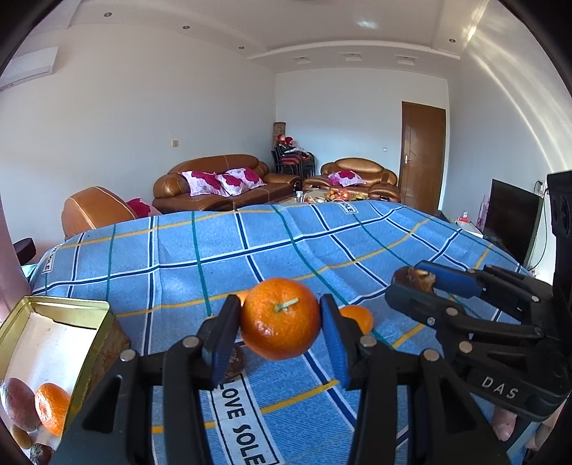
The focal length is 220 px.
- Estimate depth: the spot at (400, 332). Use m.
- 0.20 meters
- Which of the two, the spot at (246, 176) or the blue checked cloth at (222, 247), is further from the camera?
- The spot at (246, 176)
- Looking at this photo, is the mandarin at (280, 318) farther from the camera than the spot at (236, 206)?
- No
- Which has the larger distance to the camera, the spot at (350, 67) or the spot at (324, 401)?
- The spot at (350, 67)
